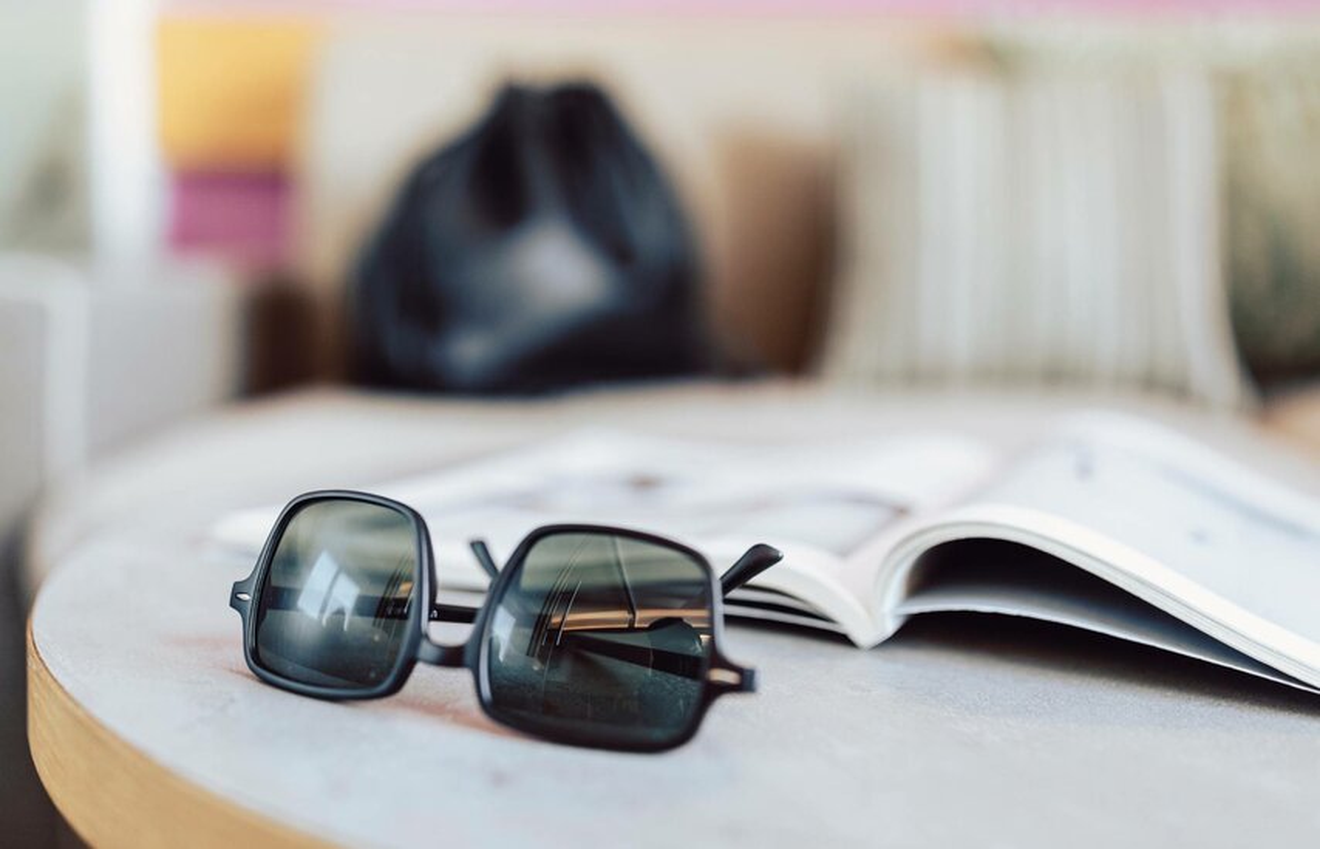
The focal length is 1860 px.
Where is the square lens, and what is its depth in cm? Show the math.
Position in the image: (600, 642)
Edges: (479, 670), (711, 617)
Size in pixels = sqrt((711 - 479)^2 + (670 - 617)^2) = 238 px
Physical size ≈ 5.9 cm
Distance = focal length * physical size / size in pixels = 1860 * 5.9 / 238 = 46.1 cm
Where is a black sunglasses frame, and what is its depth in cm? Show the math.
Position in the image: (479, 634)
Edges: (234, 597), (753, 671)
Size in pixels = sqrt((753 - 234)^2 + (671 - 597)^2) = 524 px
Physical size ≈ 13.1 cm
Distance = focal length * physical size / size in pixels = 1860 * 13.1 / 524 = 46.5 cm
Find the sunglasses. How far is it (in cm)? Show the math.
Position in the image: (527, 631)
Edges: (235, 585), (755, 678)
Size in pixels = sqrt((755 - 235)^2 + (678 - 585)^2) = 528 px
Physical size ≈ 13.3 cm
Distance = focal length * physical size / size in pixels = 1860 * 13.3 / 528 = 46.9 cm
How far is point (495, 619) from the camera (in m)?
0.463
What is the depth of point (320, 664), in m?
0.481
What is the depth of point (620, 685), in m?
0.458
